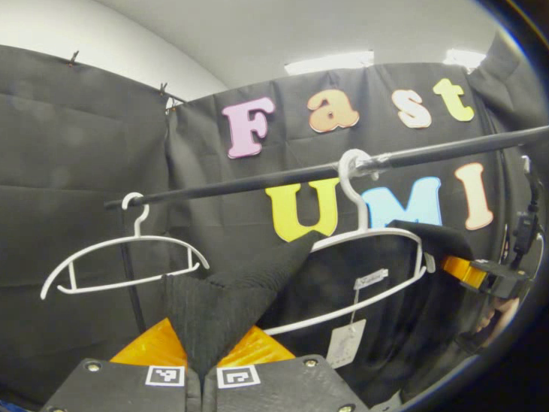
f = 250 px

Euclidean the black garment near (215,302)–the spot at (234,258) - 96.2 centimeters
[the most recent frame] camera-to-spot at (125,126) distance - 98.5 centimeters
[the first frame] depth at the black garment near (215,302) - 11.2 centimeters
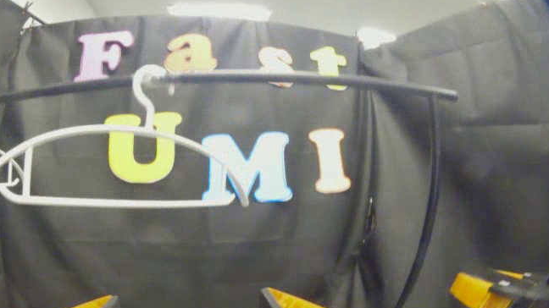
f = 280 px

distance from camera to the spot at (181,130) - 104.2 centimeters
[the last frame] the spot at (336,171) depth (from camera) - 120.6 centimeters
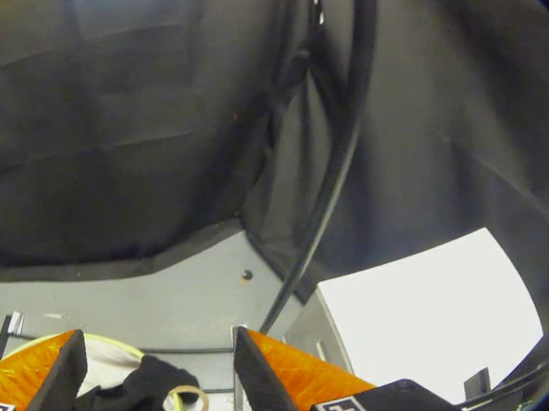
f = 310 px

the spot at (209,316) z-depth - 97.1 centimeters
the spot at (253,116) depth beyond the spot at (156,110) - 19.7 centimeters
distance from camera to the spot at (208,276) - 108.9 centimeters
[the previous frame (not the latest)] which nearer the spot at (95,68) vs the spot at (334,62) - The spot at (95,68)
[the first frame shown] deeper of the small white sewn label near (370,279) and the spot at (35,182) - The spot at (35,182)
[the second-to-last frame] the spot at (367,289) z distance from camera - 107.4 centimeters
